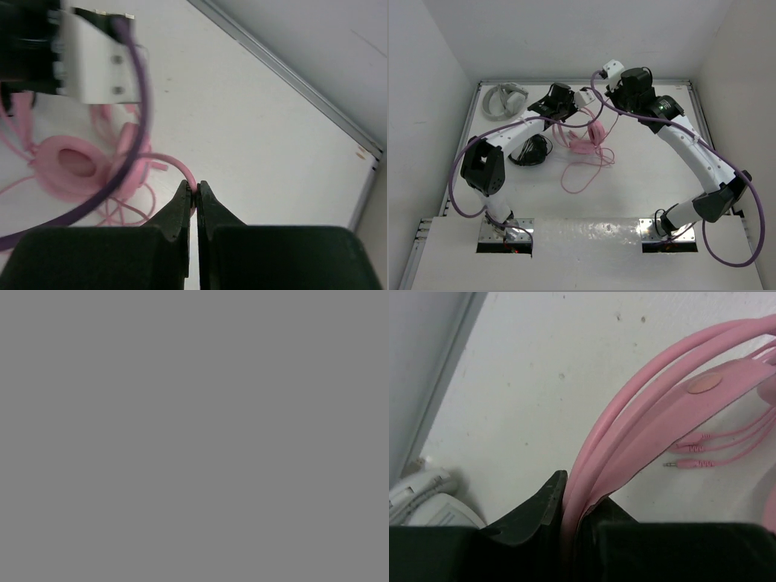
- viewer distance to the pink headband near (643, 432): 3.9 inches
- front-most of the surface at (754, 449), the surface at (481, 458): The surface at (754, 449)
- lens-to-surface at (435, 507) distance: 14.1 inches
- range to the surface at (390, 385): 17.7 inches
